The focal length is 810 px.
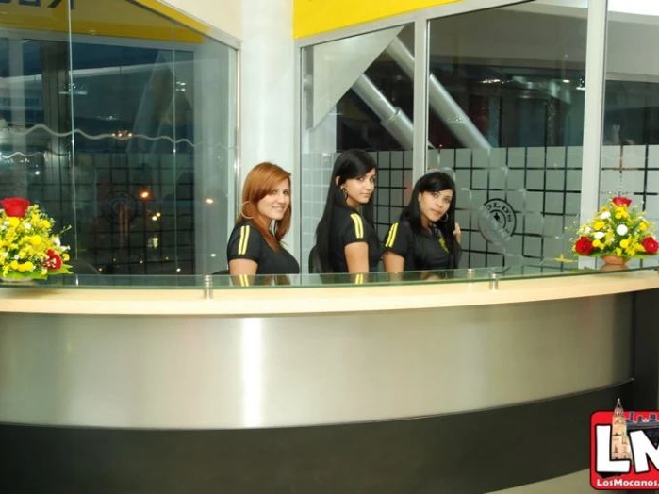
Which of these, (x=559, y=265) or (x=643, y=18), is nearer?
(x=559, y=265)

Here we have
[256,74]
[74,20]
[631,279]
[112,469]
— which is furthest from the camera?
[256,74]

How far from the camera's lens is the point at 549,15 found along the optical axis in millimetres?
5511

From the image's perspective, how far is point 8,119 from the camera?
4406mm

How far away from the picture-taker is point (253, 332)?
2794 mm

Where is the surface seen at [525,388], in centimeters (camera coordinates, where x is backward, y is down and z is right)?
(-319, 56, 77)

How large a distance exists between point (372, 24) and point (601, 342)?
13.6ft

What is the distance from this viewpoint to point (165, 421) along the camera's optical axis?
2812mm

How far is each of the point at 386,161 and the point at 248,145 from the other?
142cm

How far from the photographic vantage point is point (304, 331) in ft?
9.29

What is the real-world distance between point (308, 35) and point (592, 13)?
3.04 metres

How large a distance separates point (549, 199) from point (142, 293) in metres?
3.56

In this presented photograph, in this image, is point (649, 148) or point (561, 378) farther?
point (649, 148)

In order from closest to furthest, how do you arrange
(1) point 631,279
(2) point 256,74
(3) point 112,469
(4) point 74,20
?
(3) point 112,469, (1) point 631,279, (4) point 74,20, (2) point 256,74

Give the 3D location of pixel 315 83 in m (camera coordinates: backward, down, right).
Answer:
(-7.65, -1.55, -0.13)

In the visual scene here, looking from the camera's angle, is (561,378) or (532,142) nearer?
(561,378)

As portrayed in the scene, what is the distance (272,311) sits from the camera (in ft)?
8.72

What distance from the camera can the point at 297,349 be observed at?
2835 mm

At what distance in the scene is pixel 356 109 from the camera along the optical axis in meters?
7.27

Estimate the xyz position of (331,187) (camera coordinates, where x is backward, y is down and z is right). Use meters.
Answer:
(-3.82, -0.28, 0.01)

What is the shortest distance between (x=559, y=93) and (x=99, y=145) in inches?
121

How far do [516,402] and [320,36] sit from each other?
4980 millimetres

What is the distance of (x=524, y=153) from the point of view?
18.8 feet
